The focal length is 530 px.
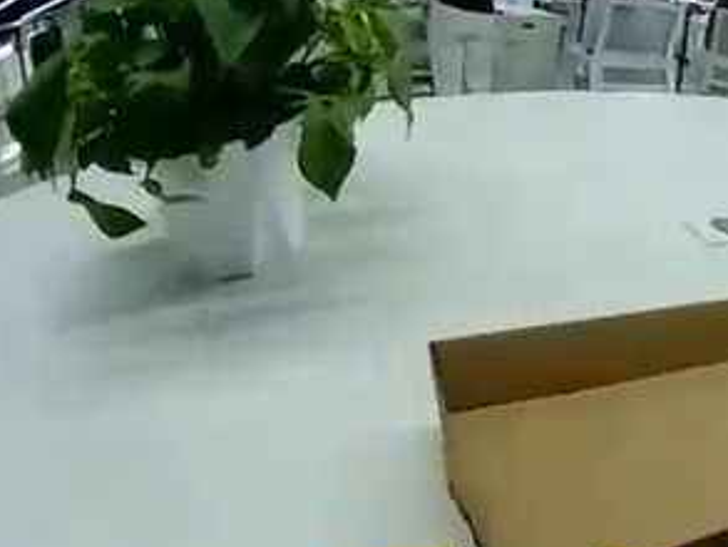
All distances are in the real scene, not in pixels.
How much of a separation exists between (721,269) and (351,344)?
0.318 metres

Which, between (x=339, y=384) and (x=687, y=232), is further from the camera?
(x=687, y=232)

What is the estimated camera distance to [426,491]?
25.8 centimetres

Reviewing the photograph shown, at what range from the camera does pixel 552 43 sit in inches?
104.07

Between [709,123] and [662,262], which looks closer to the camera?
[662,262]

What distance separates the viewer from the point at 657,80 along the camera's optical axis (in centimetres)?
224.8

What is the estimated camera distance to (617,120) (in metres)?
0.747

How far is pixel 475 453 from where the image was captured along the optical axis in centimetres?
22.1

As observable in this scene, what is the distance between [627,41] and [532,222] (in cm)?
228.4

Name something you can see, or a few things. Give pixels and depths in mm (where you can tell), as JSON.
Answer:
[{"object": "white table", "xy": [85, 409], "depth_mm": 361}, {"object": "potted plant", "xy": [219, 73]}]

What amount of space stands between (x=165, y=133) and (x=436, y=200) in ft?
1.001

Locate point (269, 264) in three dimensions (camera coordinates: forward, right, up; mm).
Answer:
(482, -89, 9)

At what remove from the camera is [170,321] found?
0.438m

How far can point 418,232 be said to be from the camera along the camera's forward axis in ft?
1.634

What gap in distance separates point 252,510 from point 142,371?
0.174 metres

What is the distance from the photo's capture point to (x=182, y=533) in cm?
25.9

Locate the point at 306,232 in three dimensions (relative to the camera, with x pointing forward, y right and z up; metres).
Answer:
(0.535, -0.060, 0.041)

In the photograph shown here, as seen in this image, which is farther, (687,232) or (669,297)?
(687,232)
